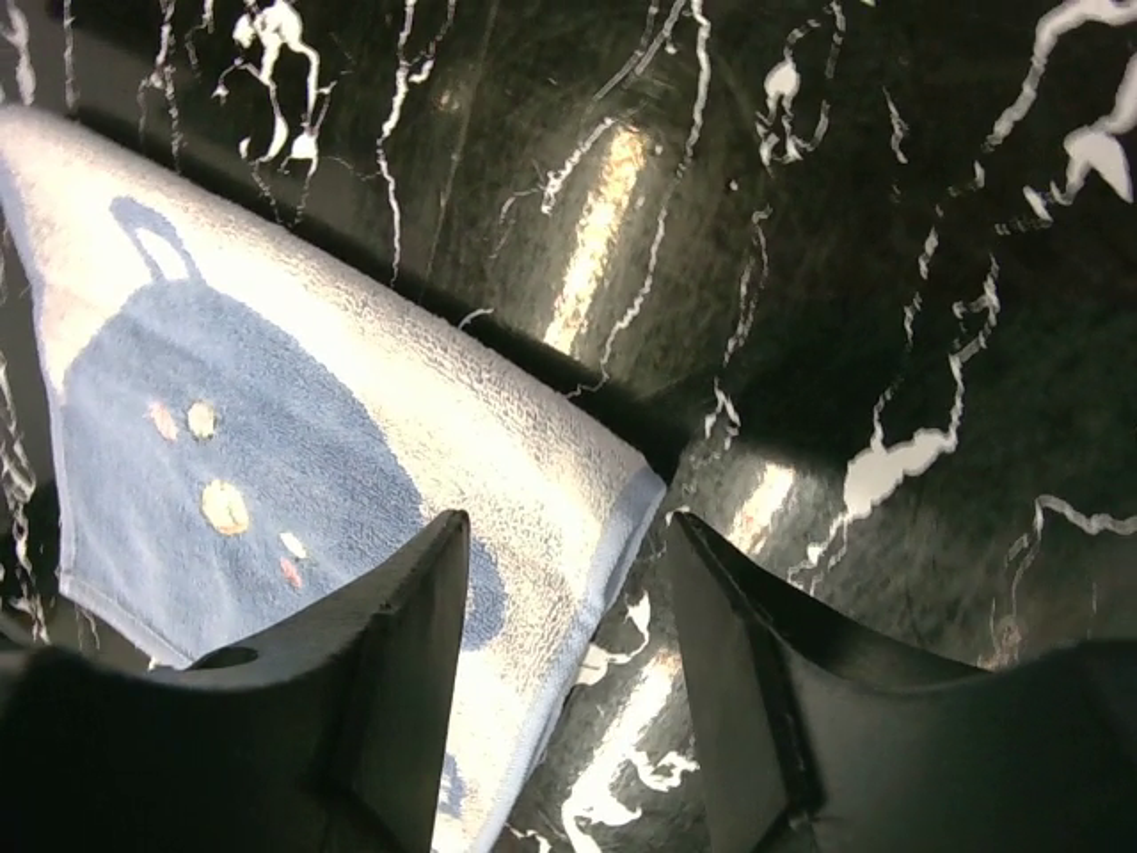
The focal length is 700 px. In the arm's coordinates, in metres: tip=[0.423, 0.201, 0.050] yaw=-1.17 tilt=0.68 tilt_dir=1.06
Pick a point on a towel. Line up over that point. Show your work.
Towel: pixel (267, 418)
Where the gripper would land: (622, 472)
Gap right in the image ≈ -0.129 m
Gap up in the image ≈ -0.005 m, after correcting for the viewing angle (in raw pixels, the point is above the landing spot)
Image right, in the arm's axes = (cos(yaw), sin(yaw)) = (cos(-1.17), sin(-1.17)) = (0.390, -0.921)
Image up, in the arm's axes = (-sin(yaw), cos(yaw)) = (0.921, 0.390)
Move = gap right · image right + gap up · image up = -0.129 · (0.390, -0.921) + (-0.005) · (0.921, 0.390) = (-0.055, 0.117) m
New position = tip + move = (0.423, 0.201) + (-0.055, 0.117) = (0.368, 0.318) m
Distance to move = √((-0.055)² + 0.117²) = 0.129 m
Lined up before the move (within 0.02 m)? 0.129 ≥ 0.02, so no
